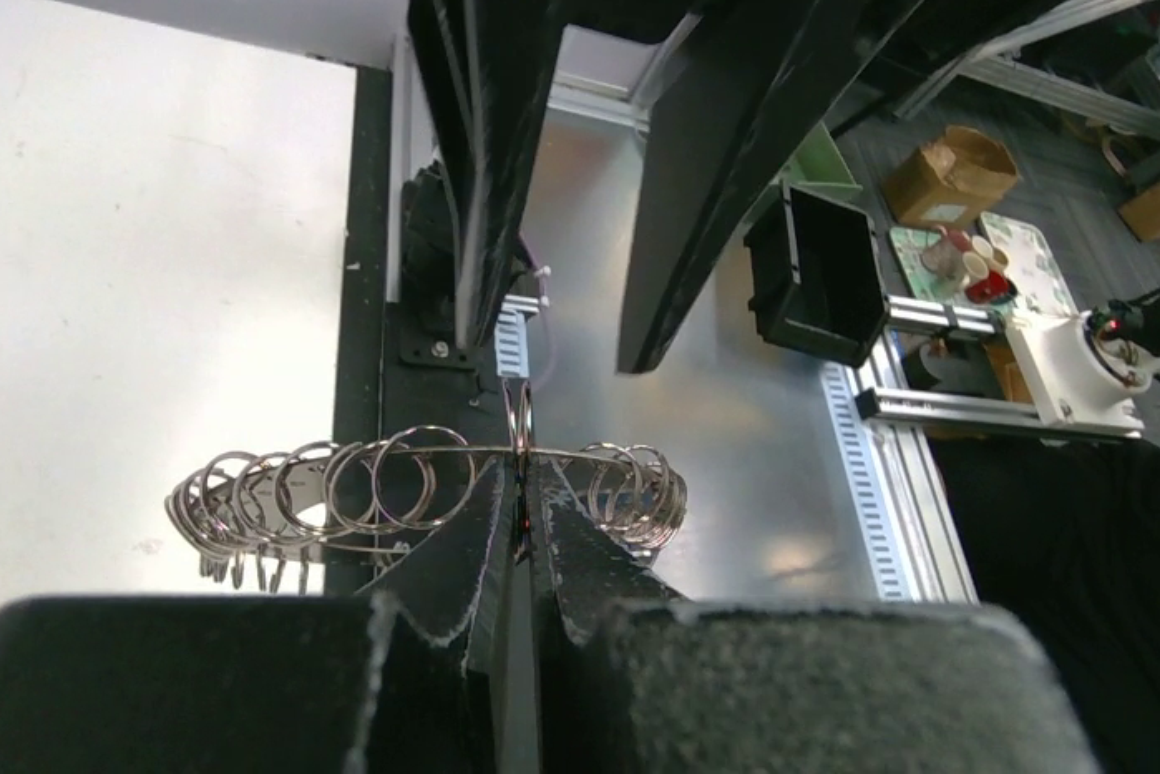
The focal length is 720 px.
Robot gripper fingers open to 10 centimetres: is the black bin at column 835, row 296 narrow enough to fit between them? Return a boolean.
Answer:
false
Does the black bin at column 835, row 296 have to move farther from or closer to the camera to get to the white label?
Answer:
farther
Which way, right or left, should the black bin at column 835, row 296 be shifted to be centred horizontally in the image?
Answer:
left
